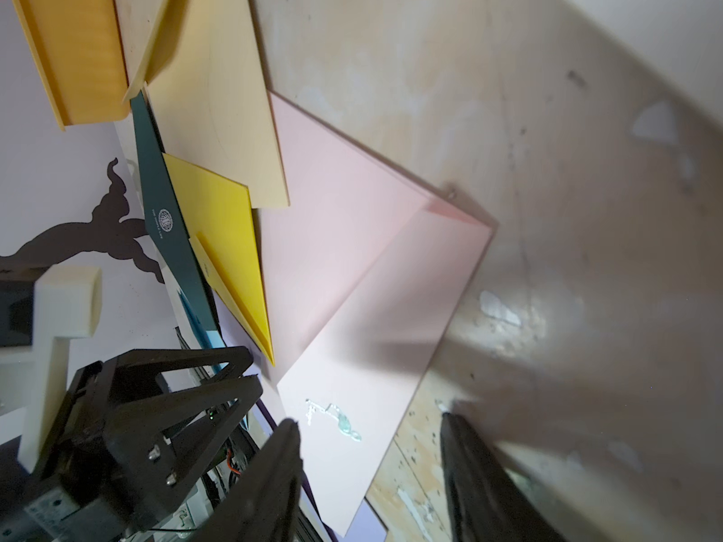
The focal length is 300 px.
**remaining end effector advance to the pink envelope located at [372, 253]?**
31 millimeters

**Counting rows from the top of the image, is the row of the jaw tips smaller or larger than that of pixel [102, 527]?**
smaller

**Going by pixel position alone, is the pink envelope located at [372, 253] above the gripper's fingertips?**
yes

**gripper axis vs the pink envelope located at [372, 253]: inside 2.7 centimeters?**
no

